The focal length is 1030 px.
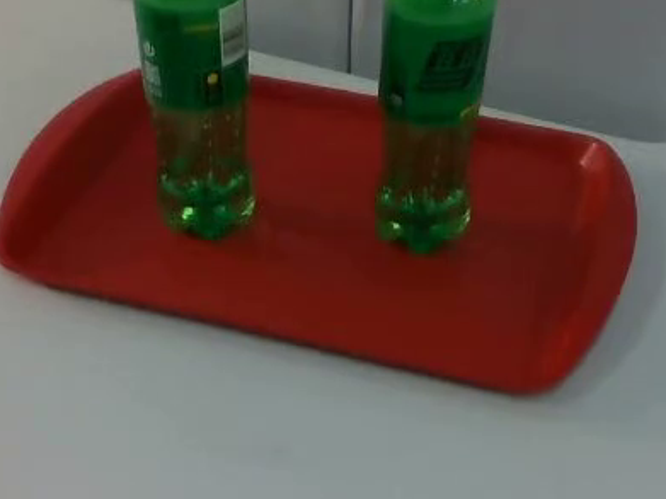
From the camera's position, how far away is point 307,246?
0.655 metres

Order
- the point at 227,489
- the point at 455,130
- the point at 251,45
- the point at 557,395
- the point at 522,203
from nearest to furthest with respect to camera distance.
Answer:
the point at 227,489 → the point at 557,395 → the point at 455,130 → the point at 522,203 → the point at 251,45

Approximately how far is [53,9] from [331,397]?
1.647 ft

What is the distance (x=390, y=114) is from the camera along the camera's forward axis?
60.2cm

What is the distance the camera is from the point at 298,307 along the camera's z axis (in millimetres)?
609

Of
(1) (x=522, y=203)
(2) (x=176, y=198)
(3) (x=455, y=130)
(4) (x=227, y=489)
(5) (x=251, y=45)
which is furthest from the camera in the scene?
(5) (x=251, y=45)

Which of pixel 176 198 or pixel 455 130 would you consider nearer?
pixel 455 130

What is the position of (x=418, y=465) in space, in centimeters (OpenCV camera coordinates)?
(4.3, 11.0, 52.2)

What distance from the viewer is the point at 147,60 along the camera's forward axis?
23.15 inches

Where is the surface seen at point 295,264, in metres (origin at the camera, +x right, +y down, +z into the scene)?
(-0.023, 0.009, 0.641)

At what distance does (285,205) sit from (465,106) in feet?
0.496

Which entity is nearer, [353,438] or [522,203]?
[353,438]

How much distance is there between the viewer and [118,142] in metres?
0.729

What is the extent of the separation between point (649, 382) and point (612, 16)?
0.967 feet

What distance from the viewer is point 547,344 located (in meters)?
0.586

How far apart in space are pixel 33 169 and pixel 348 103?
0.233 metres

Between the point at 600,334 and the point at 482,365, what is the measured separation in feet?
0.249

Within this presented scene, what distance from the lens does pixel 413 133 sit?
1.973 feet

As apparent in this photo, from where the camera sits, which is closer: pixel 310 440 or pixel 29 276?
pixel 310 440

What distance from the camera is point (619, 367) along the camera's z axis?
579 mm

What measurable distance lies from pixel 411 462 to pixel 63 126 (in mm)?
344

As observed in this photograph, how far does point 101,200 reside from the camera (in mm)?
685

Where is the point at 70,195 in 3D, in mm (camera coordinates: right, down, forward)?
(-169, -35, 680)
